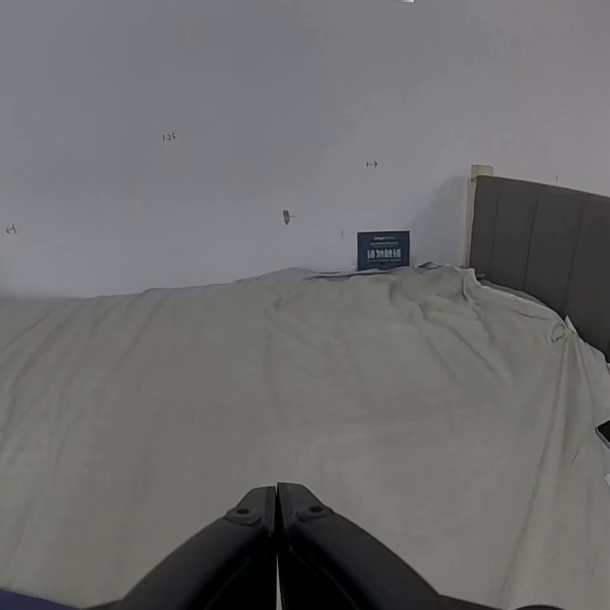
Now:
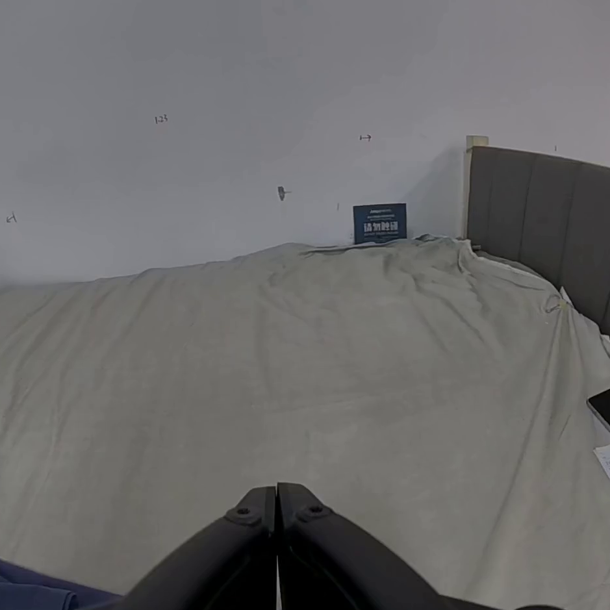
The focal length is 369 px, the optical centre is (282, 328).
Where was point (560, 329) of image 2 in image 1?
[567, 358]
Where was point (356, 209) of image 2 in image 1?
[360, 236]
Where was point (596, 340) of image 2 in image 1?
[603, 369]
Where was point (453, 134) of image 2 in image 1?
[458, 164]
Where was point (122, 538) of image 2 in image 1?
[128, 569]
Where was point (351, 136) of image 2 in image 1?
[358, 163]
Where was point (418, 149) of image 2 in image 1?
[423, 177]
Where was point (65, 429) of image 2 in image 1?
[65, 451]
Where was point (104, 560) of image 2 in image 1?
[110, 592]
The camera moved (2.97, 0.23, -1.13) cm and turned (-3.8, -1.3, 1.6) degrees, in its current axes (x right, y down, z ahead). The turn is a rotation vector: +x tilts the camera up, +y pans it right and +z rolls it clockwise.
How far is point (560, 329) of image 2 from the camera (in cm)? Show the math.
In image 1: (567, 358)
Lens distortion: too large to triangulate
Depth by eye: about 52.5 cm
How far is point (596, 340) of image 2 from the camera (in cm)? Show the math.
In image 1: (603, 369)
Lens distortion: too large to triangulate
Depth by eye: about 46.8 cm
